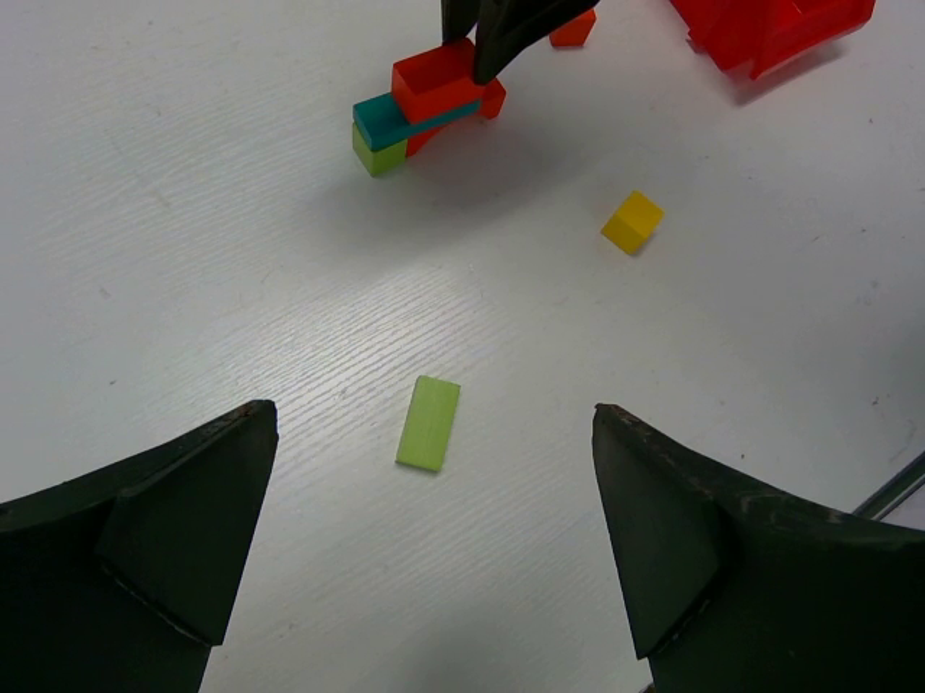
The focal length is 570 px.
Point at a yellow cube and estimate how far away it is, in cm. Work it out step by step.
Position in the image: (638, 217)
Opposite edges: (616, 245), (651, 201)
Span in the image = sqrt((651 - 616)^2 + (245 - 201)^2) = 56 px
Actual span: about 3.4 cm
Depth = focal length * actual span / span in the image = 570 * 3.4 / 56 = 34.6 cm
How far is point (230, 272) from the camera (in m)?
0.330
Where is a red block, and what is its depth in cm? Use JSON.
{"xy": [431, 83], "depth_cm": 31.4}
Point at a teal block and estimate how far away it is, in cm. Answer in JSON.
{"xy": [383, 126], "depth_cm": 32.9}
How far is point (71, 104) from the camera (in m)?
0.341
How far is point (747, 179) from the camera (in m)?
0.405
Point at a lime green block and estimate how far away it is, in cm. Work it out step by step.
Position in the image: (425, 436)
Opposite edges: (418, 466), (439, 381)
Span in the image = sqrt((439 - 418)^2 + (466 - 381)^2) = 88 px
Actual span: about 4.9 cm
Depth = focal length * actual span / span in the image = 570 * 4.9 / 88 = 31.7 cm
